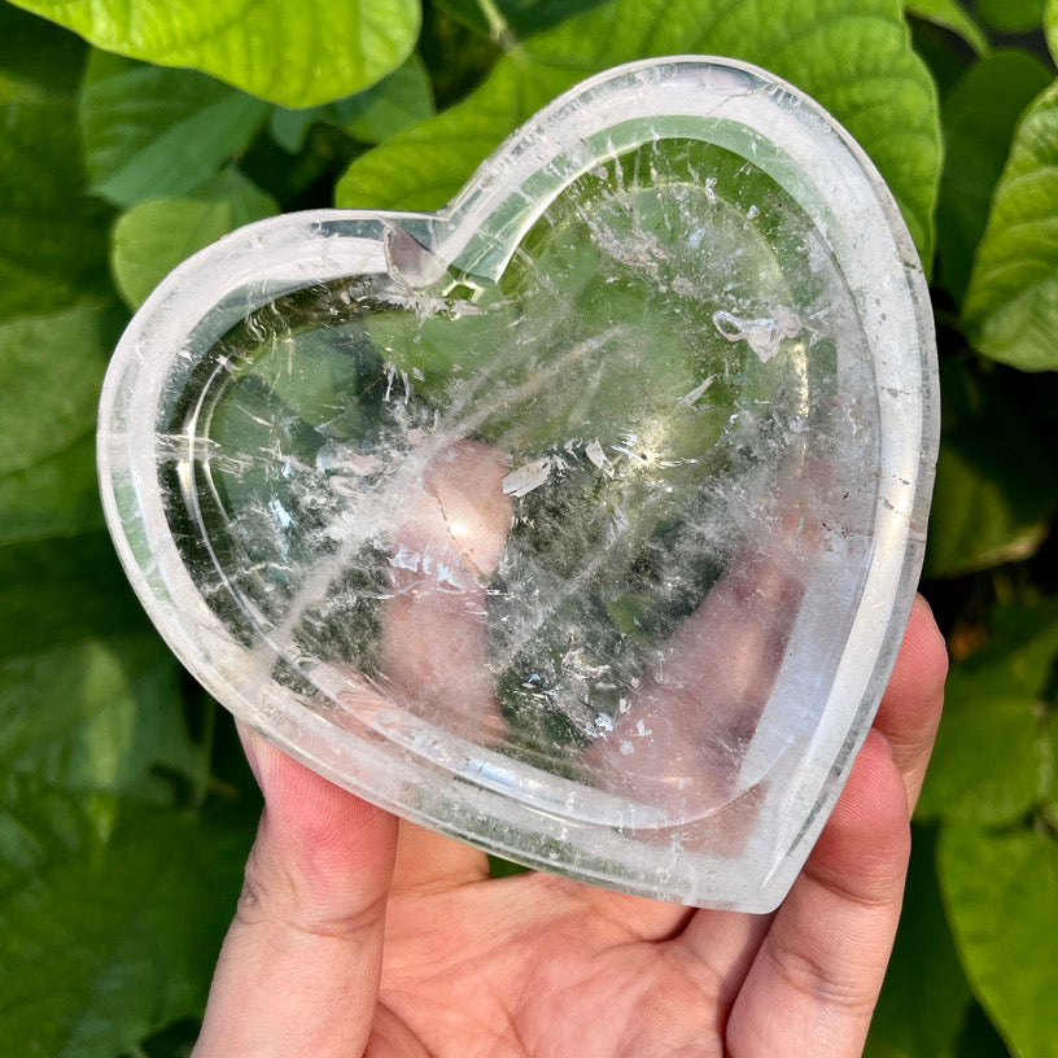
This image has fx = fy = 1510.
[INFO] gripper opening for the heart-shaped crystal dish: 12 centimeters
[INFO] the heart-shaped crystal dish distance from lens: 23 centimeters
